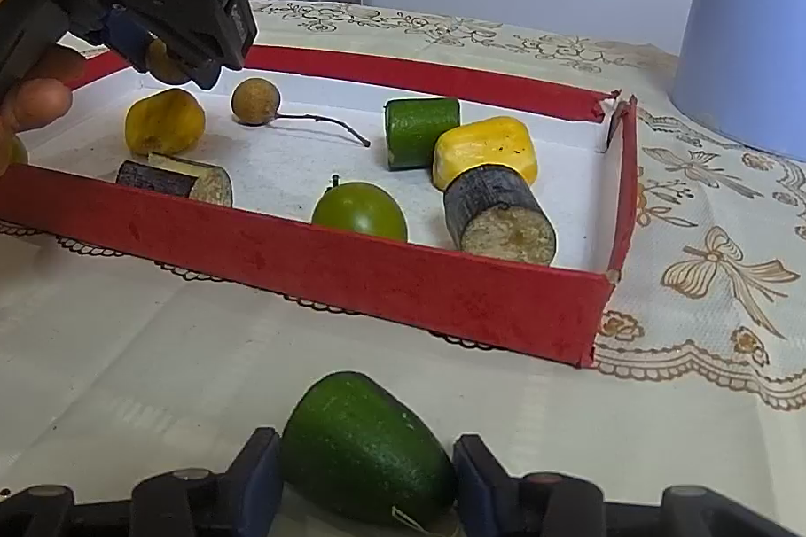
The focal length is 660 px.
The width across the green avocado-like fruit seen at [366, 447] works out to 0.038 metres.
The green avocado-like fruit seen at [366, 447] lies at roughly 0.129 metres from the camera.
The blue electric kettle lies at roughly 0.342 metres from the camera.
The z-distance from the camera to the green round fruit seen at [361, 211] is 0.222 metres.
